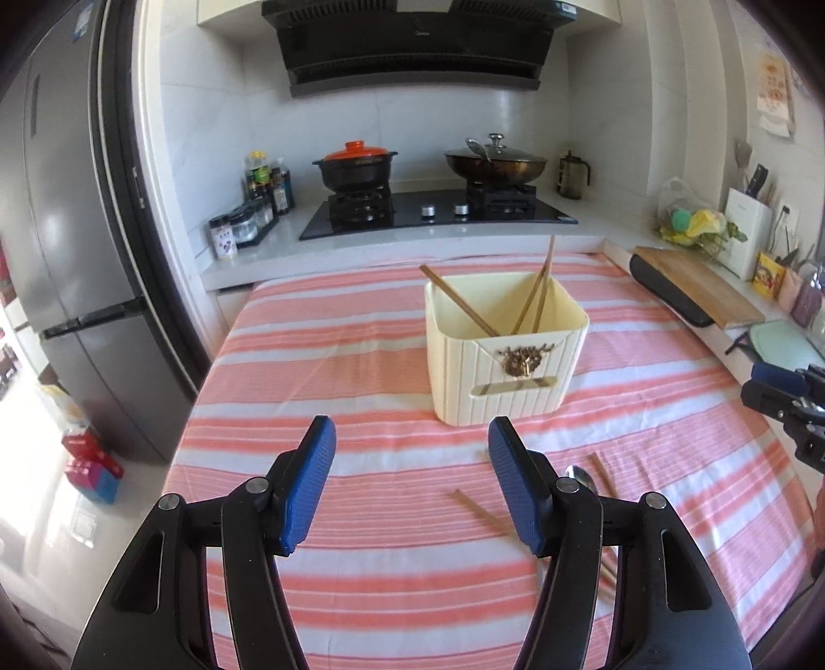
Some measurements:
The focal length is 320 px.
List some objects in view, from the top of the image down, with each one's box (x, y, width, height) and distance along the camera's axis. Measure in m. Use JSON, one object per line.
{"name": "black pot with red lid", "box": [313, 140, 85, 53], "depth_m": 0.759}
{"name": "glass kettle", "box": [557, 151, 34, 49], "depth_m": 0.983}
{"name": "black gas stove", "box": [299, 183, 279, 57], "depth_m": 0.837}
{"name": "spice jar", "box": [228, 205, 30, 39], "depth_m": 0.717}
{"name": "spice jar", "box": [208, 215, 29, 45], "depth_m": 0.669}
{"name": "cream plastic basket", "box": [425, 273, 164, 153], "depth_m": 0.301}
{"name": "metal spoon", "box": [565, 465, 52, 115], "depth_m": 0.259}
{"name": "wooden chopstick", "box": [449, 489, 168, 99], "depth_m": 0.261}

